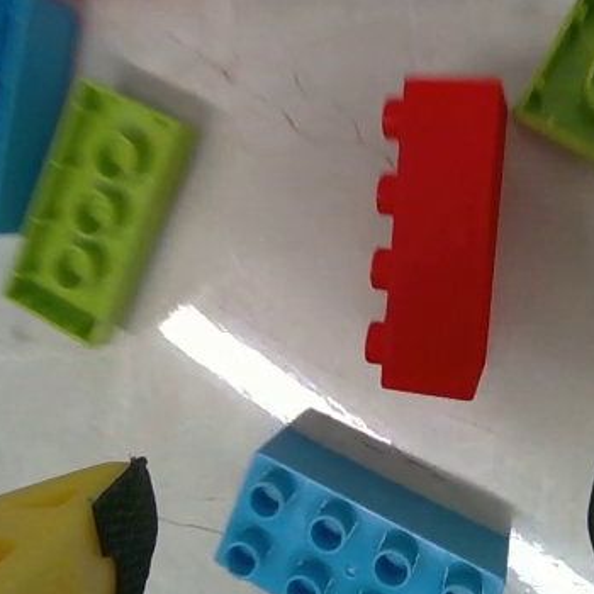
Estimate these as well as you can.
which direction should the robot hand go, and how much, to face the red lego at (442,199) straight on
(in centimeters)
=> right: 1.4 cm and up: 2.2 cm
Work out how far left or right the lime narrow brick at (114,172) is from the claw. (in centimeters)
=> left: 6.6 cm
gripper pushed 4 cm where it points... still short of the lime narrow brick at (114,172)? True or false?
=> true
remaining fingertip advance to the red lego at (442,199) (centimeters)?
=> 5.4 cm
What planar move lines the claw up with the blue brick at (365,555), no forward motion (centimeters)?
=> left: 0.0 cm and down: 5.8 cm
How far does the TCP still need to travel forward to reach the level of the blue brick at (365,555) (centimeters)?
=> 3.6 cm
Does the hand have to go higher or lower in its camera image to point at the lime narrow brick at (114,172)?
=> up
